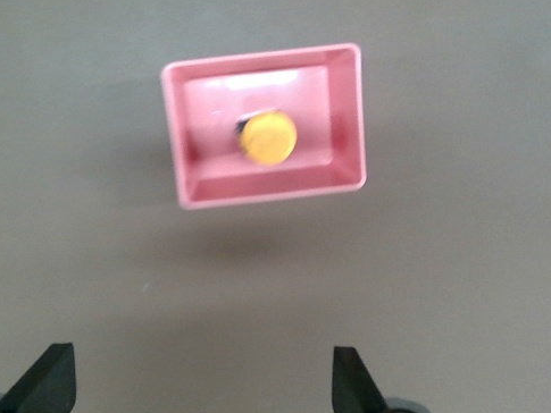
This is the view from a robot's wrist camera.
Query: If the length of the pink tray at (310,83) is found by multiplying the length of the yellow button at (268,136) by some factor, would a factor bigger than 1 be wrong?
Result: no
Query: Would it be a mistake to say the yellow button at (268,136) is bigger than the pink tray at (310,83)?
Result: yes
